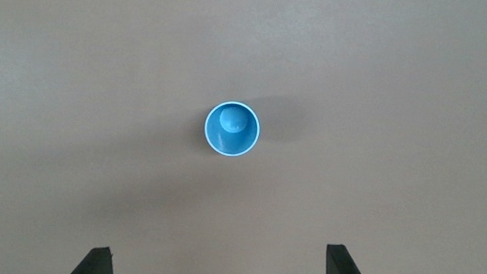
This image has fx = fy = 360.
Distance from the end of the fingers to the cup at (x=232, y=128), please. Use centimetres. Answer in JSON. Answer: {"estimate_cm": 44.9}
